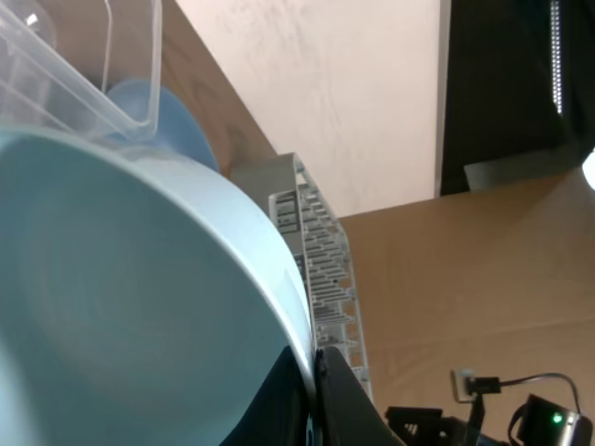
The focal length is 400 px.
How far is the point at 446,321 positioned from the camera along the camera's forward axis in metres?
1.075

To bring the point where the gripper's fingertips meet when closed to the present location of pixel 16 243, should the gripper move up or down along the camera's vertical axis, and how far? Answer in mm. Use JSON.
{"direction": "up", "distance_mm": 29}

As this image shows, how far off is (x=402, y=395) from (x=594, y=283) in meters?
0.572

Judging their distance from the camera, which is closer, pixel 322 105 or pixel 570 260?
pixel 322 105

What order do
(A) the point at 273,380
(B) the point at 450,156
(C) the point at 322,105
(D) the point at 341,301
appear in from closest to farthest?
(A) the point at 273,380 → (C) the point at 322,105 → (D) the point at 341,301 → (B) the point at 450,156

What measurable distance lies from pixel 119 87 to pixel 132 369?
0.173m

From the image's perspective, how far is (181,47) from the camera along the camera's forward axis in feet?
1.743

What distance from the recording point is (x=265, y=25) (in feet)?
1.930

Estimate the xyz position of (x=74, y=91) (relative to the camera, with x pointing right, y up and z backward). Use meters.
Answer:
(-0.101, 0.060, -0.184)

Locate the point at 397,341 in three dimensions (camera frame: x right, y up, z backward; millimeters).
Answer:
(274, -325, -1097)

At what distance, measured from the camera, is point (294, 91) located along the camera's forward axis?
72.1 cm

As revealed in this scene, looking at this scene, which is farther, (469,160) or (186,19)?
(469,160)

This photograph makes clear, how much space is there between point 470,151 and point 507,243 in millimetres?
294

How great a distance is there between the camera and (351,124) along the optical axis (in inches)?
32.74

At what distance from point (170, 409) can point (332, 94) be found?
0.689 meters

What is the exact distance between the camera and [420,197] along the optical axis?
1209mm

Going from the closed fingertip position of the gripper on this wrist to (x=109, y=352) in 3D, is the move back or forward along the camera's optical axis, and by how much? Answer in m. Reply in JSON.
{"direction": "forward", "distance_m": 0.029}

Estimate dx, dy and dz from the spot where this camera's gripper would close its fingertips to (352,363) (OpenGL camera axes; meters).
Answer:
(0.125, -0.288, -0.820)

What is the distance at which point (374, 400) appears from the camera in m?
1.062

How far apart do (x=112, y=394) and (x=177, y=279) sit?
0.151ft

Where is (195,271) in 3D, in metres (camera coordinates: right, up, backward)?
(-0.028, -0.014, -0.113)

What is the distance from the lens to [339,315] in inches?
33.29

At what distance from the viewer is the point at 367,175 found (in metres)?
1.042

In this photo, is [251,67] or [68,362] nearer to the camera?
[68,362]

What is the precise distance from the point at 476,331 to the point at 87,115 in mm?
1077

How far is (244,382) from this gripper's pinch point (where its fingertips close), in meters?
0.034

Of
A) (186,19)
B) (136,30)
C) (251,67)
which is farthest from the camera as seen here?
(251,67)
